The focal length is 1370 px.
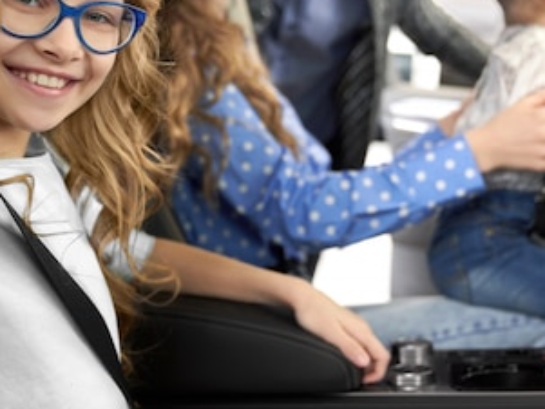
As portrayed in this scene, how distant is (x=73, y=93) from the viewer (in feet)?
3.82

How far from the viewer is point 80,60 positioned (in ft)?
3.76

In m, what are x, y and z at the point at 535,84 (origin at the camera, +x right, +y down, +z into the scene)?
(0.37, -0.17, 1.92)

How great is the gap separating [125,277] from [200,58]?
437 millimetres

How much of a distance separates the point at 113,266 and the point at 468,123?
0.70 m

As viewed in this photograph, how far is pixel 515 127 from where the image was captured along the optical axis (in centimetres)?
182

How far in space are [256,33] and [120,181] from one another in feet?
2.69

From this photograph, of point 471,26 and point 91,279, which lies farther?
point 471,26

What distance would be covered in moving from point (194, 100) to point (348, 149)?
37cm

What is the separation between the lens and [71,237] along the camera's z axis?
124 centimetres

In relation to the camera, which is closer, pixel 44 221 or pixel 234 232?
pixel 44 221

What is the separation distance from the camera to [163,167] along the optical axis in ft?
4.55

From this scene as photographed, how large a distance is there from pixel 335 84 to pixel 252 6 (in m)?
0.18

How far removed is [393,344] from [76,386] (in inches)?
30.2

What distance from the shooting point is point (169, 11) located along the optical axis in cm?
177

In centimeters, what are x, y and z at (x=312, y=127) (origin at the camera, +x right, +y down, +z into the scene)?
(6, -12, 215)

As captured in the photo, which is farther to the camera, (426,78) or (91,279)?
(426,78)

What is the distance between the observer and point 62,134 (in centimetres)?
131

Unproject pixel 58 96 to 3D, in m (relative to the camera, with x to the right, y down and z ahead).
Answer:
(-0.18, -0.09, 1.15)

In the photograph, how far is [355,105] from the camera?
7.01 feet

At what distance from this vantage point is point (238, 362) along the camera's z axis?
5.42 ft
